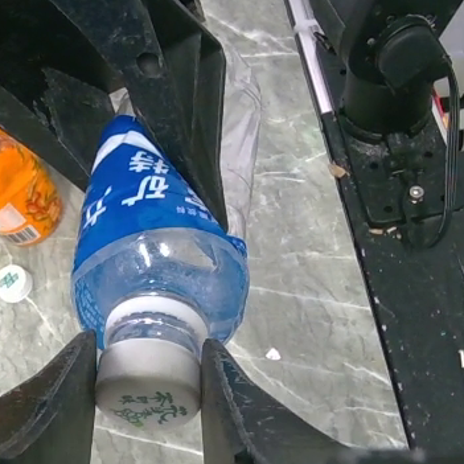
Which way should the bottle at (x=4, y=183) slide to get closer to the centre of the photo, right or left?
Right.

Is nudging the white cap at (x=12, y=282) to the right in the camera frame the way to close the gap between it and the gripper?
Yes.

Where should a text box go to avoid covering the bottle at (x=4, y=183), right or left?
Right.

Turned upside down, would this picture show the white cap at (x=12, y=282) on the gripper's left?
No.

